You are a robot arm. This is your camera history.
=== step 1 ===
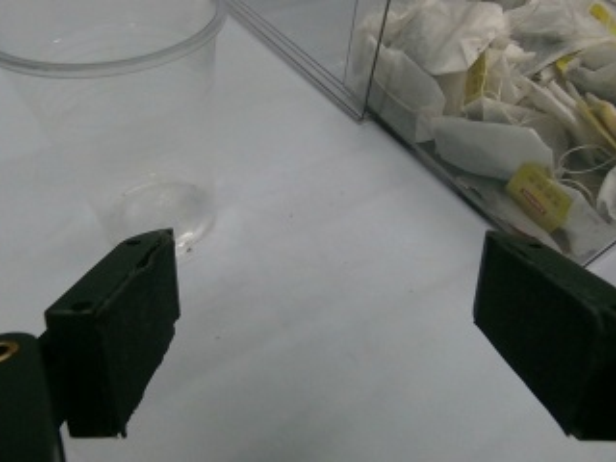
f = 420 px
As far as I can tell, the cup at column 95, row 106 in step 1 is 10.8 centimetres from the camera.
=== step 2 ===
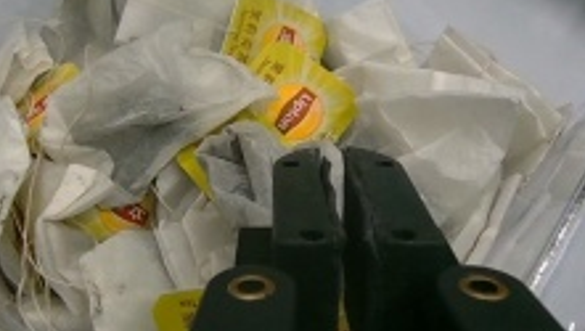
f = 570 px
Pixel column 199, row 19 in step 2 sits 15.3 centimetres from the camera.
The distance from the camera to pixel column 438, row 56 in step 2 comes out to 15.3 centimetres.
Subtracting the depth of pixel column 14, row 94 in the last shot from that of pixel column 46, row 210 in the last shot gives -2.7 centimetres.
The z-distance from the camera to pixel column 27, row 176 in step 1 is 19.5 centimetres.
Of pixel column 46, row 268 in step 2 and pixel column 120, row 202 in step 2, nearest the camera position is pixel column 46, row 268 in step 2.
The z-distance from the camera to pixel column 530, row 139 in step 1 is 16.7 centimetres.
